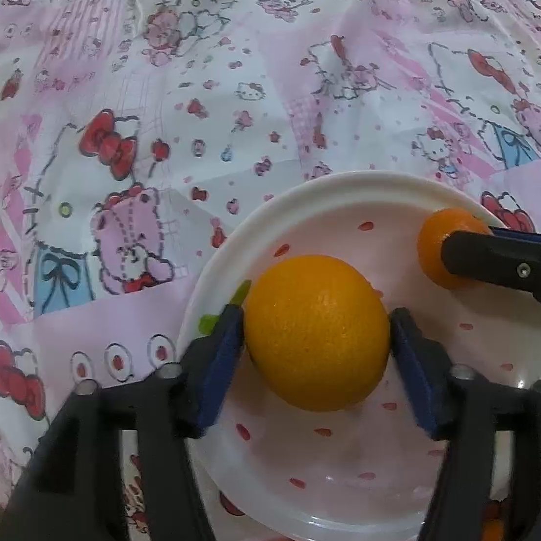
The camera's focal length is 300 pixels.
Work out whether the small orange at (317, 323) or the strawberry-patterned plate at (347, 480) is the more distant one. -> strawberry-patterned plate
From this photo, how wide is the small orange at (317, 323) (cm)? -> 4.9
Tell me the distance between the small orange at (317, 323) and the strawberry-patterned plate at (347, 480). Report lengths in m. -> 0.104
